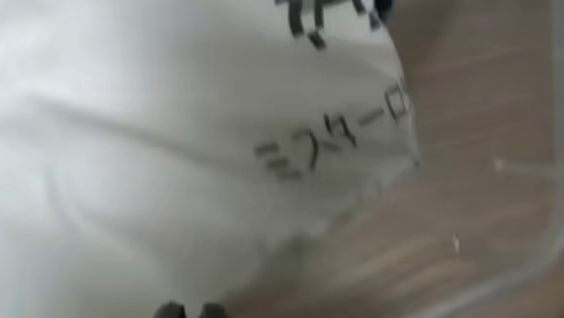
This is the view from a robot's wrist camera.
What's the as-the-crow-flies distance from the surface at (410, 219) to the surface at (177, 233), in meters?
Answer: 0.236
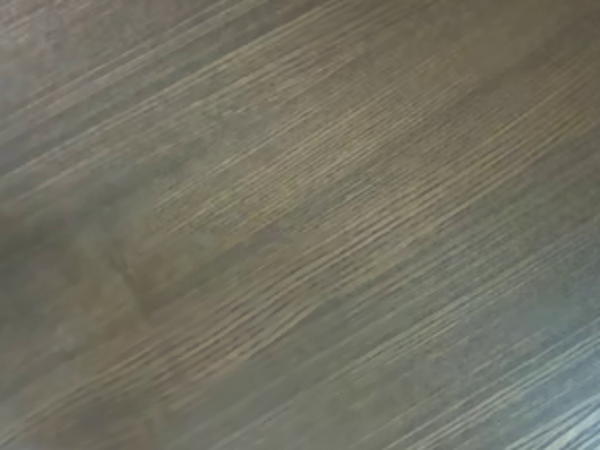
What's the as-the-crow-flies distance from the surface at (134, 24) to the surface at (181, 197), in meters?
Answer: 0.097
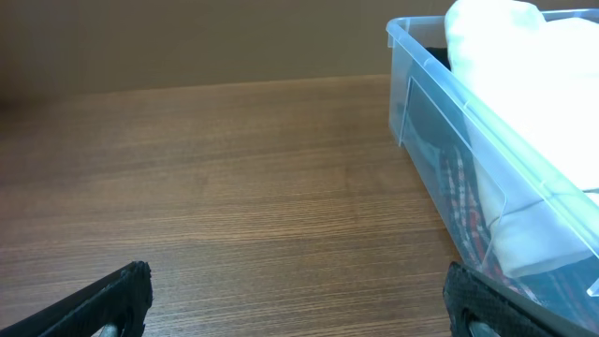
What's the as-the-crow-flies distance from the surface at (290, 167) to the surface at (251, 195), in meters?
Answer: 0.064
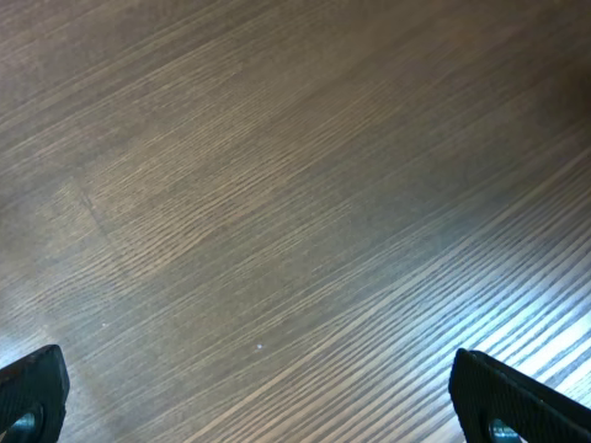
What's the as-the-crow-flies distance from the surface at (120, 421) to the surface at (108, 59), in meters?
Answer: 0.285
